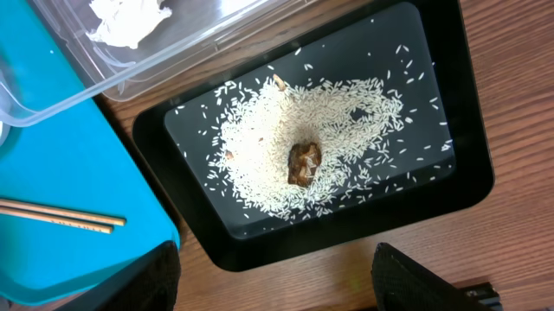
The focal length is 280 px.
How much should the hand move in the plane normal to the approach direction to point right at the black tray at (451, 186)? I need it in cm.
Aligning the claw with the black tray at (451, 186) in the gripper's frame takes 16.9cm to the right and 6.8cm down.

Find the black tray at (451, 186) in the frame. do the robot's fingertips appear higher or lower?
The robot's fingertips are lower in the frame.

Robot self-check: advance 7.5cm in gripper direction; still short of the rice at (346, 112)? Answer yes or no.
Yes

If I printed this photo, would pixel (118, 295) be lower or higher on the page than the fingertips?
Pixel (118, 295) is lower in the photo.

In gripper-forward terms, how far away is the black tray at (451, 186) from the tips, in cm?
16.0cm or so.

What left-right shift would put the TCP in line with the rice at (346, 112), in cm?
6.4cm to the right, more or less.

